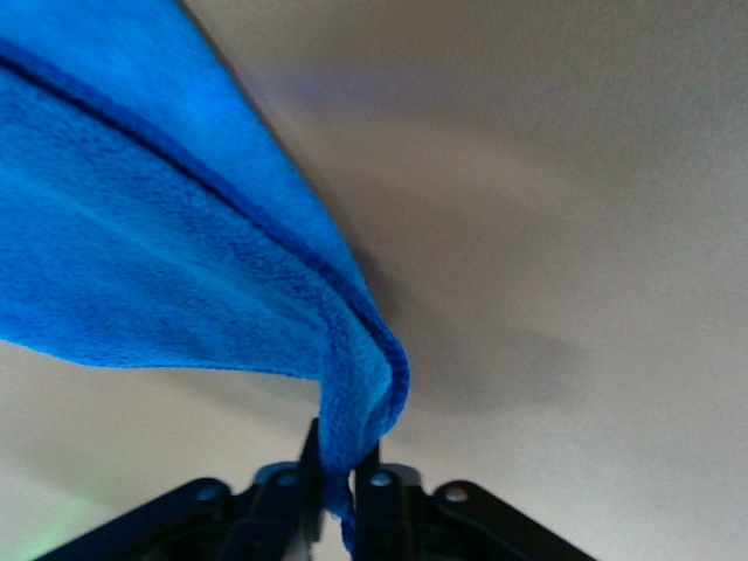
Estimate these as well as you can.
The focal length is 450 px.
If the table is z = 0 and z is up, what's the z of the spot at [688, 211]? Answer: 0.000 meters.
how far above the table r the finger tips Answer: 0.020 meters.
